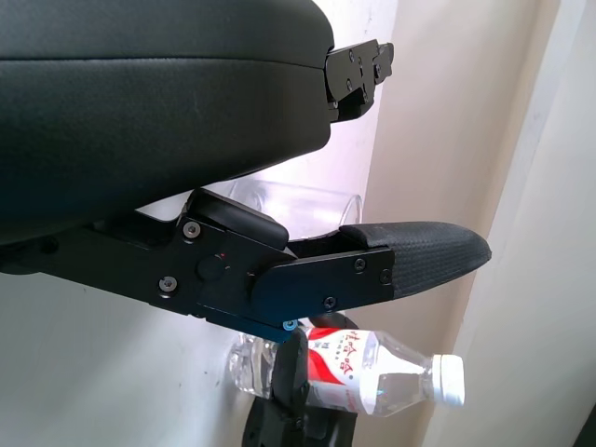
What's the depth of the point at (36, 339) in this frame? 13.4 cm.
What's the depth of the point at (77, 397) in this frame? 15.9 cm.
What's the depth of the point at (53, 333) in this frame? 14.0 cm.
